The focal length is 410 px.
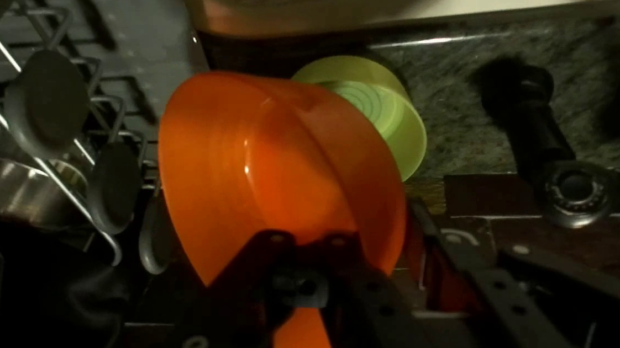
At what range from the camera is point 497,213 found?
0.335 meters

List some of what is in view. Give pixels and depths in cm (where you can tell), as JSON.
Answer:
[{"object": "side sprayer", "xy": [543, 123], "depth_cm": 25.8}, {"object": "yellow bowl", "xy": [372, 98], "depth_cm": 31.1}, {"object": "orange bowl", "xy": [283, 162]}]

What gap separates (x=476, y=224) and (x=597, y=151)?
0.388ft

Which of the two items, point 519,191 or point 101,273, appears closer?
point 101,273

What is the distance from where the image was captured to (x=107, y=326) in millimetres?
307

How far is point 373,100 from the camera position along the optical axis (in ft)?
1.024

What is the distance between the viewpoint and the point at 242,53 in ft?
0.995

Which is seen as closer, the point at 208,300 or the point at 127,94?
the point at 208,300

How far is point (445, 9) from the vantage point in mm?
286

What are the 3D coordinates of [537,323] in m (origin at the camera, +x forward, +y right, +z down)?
(0.081, 0.046, 0.031)

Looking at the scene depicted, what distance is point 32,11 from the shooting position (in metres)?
0.233

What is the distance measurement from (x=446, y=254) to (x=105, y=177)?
18.5 centimetres

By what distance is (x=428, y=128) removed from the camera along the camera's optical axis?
0.331 metres

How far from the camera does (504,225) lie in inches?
12.86

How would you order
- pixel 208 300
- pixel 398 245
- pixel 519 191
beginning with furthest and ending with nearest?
pixel 519 191 → pixel 398 245 → pixel 208 300

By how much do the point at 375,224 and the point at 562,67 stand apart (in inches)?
9.16

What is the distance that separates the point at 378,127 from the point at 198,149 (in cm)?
16.5

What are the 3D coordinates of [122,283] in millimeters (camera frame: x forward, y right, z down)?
(323, -148, 87)
